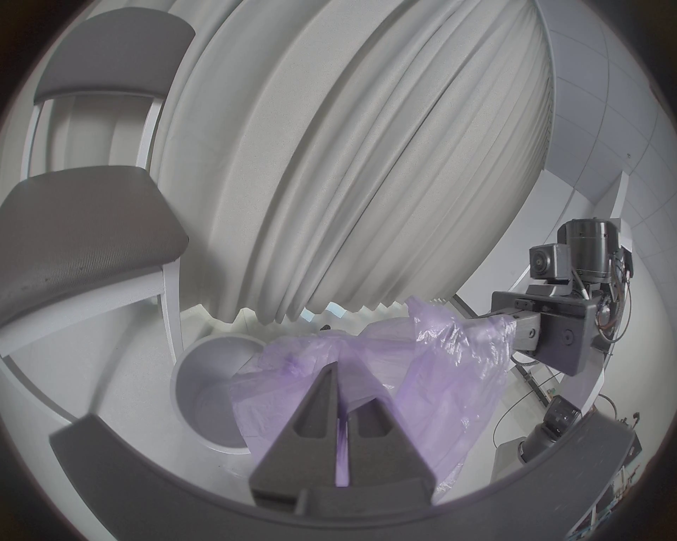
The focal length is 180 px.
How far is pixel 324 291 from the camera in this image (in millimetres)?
799

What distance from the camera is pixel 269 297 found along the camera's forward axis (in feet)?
1.947

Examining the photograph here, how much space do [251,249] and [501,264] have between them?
2972 millimetres

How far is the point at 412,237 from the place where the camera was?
2.627 feet

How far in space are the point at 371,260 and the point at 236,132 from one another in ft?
2.286

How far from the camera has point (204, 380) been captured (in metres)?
0.342

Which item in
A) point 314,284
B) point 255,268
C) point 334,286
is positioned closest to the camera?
point 255,268

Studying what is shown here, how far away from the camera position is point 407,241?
0.814m

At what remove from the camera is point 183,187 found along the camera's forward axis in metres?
0.285

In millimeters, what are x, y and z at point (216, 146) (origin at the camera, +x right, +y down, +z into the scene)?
(-251, -259, 289)

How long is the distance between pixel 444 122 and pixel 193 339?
1.106 m

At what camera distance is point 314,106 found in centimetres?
28.6

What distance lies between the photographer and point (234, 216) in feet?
1.323

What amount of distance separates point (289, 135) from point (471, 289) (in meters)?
3.114

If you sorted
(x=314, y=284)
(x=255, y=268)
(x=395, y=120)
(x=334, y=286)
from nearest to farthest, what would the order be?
(x=395, y=120) < (x=255, y=268) < (x=314, y=284) < (x=334, y=286)

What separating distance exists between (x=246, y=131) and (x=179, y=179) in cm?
17.8

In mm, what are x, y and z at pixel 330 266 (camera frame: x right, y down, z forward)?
(-27, -20, 739)

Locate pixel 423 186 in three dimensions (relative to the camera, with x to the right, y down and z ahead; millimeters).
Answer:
(345, -342, 655)

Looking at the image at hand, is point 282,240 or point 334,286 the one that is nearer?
point 282,240

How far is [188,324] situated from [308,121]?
2.231 feet

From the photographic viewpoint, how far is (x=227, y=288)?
1.603ft

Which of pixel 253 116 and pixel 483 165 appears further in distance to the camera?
pixel 483 165

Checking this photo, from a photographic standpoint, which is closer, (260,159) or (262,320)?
(260,159)
